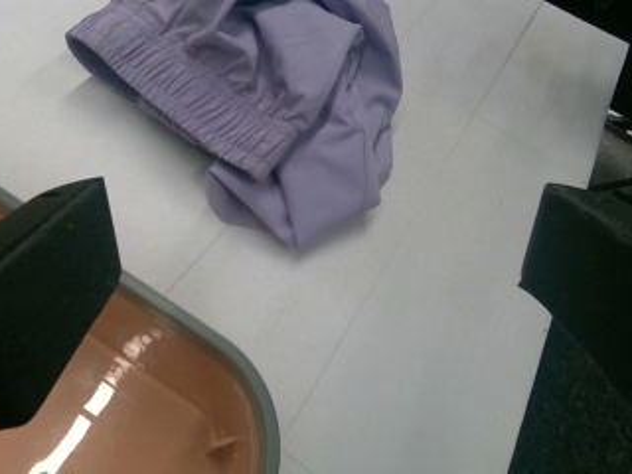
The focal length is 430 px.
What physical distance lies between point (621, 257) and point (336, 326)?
0.181m

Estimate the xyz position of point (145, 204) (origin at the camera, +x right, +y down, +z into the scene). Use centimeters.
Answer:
(-10.2, -1.9, 25.0)

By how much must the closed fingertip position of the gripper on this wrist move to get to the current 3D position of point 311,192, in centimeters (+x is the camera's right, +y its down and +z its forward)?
(-0.2, -2.1, 14.3)

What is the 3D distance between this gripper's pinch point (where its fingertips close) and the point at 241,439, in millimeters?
91

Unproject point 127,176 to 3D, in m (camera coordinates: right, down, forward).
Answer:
(-0.116, -0.037, 0.256)

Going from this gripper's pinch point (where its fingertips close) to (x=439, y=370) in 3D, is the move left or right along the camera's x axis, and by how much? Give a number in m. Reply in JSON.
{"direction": "right", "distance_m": 0.071}

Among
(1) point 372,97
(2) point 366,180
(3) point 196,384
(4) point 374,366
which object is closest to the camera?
(3) point 196,384

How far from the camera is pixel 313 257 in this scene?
0.857 ft

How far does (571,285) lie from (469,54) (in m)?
0.391

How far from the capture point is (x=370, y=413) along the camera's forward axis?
0.735 ft

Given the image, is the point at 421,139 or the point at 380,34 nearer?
the point at 380,34

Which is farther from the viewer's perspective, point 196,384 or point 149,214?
point 149,214

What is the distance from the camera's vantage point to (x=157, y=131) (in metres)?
0.279

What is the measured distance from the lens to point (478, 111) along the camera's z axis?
1.232ft

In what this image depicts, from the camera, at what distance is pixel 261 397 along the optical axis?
0.426ft

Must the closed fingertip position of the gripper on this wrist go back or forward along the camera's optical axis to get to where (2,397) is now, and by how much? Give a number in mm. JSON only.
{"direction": "back", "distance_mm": 49}

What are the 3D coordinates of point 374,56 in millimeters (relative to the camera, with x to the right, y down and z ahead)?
(39, -124, 295)

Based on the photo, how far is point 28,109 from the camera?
26.3 centimetres

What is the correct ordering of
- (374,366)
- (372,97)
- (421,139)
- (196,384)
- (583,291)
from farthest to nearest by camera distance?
(421,139)
(372,97)
(374,366)
(196,384)
(583,291)

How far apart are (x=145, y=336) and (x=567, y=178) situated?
349 mm

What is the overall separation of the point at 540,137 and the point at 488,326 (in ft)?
0.655

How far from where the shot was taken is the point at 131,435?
189 mm

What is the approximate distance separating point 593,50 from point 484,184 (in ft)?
0.895

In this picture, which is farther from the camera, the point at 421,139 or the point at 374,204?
the point at 421,139

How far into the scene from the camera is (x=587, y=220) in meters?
0.079

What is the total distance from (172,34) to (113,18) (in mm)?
38

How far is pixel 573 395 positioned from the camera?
0.258 metres
